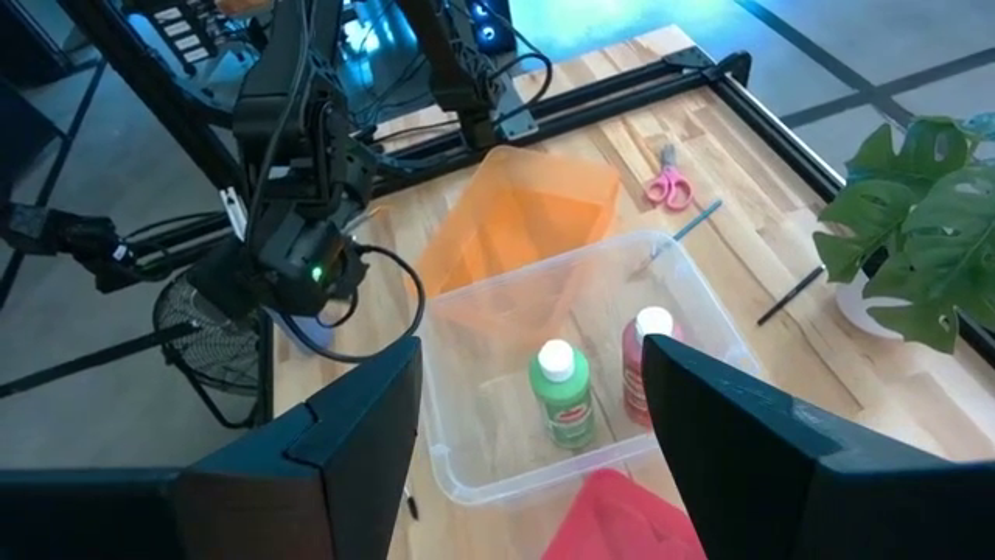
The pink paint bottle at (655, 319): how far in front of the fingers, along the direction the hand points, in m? 0.263
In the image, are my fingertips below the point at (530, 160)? yes
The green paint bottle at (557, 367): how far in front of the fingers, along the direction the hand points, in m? 0.246
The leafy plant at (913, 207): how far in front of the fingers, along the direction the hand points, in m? 0.268
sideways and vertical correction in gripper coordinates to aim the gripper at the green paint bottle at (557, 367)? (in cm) right: 3.7 / down: 14.7
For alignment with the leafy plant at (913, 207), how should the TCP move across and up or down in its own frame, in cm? right: 29.7 / down: 2.7
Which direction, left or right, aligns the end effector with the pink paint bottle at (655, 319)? right
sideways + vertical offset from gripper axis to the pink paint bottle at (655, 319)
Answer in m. right: 0.114 / down: 0.115
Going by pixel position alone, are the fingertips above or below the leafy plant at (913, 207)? below
